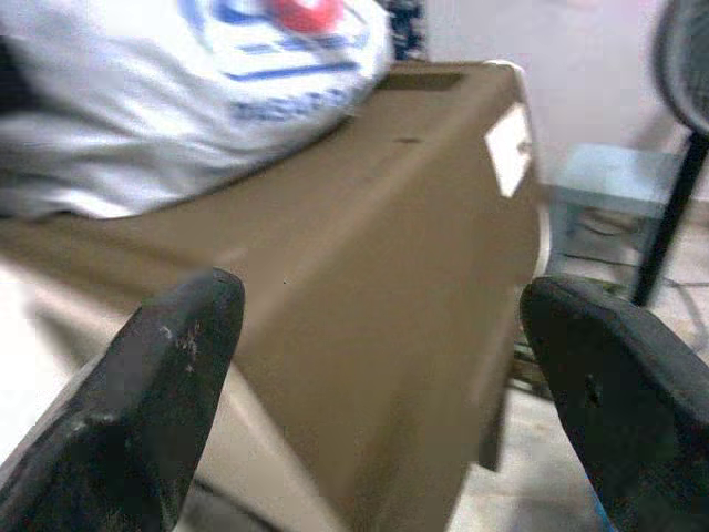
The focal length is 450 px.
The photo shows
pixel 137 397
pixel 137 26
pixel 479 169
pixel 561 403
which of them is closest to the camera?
pixel 137 397

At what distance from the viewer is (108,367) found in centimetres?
6.1

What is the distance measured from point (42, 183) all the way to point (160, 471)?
24.7cm

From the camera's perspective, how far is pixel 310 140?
1.065 feet

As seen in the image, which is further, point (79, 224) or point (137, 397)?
point (79, 224)

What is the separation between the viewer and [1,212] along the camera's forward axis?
0.260 metres

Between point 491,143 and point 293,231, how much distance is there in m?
0.182

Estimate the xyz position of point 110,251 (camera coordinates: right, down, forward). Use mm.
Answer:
(-118, -8, 214)

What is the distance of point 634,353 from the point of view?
65 mm

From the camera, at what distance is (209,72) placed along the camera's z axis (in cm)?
23.8

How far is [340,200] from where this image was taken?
0.754ft

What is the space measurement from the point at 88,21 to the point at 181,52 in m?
0.041

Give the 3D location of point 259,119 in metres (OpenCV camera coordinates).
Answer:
(-0.058, -0.089, 0.266)

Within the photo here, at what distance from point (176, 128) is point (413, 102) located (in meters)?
0.201

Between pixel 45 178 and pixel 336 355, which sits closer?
pixel 336 355

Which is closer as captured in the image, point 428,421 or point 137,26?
point 137,26

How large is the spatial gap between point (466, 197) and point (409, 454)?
0.522ft

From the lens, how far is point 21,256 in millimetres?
215

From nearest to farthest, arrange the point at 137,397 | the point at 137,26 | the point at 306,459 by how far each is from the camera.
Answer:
the point at 137,397, the point at 306,459, the point at 137,26

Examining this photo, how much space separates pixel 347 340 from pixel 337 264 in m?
0.035

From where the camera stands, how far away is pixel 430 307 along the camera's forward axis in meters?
0.257

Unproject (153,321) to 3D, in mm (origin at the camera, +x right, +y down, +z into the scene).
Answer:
(-32, 8, 69)

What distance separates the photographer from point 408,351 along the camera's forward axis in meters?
0.241
